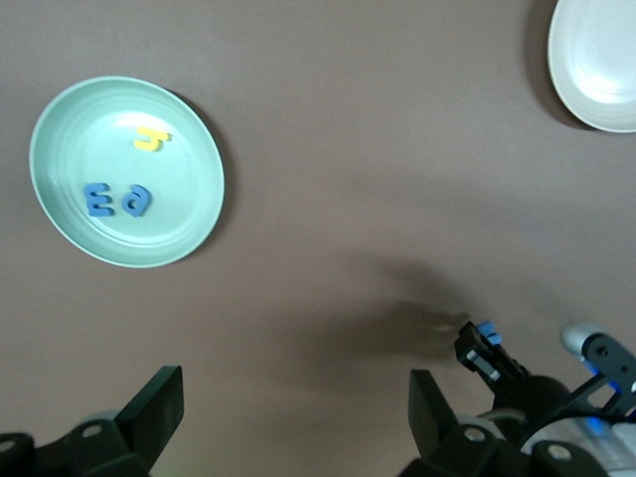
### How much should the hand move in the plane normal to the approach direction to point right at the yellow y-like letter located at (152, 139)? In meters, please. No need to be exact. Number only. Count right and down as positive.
-0.17, -0.15

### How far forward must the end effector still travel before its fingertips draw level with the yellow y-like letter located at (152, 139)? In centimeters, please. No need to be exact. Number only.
26

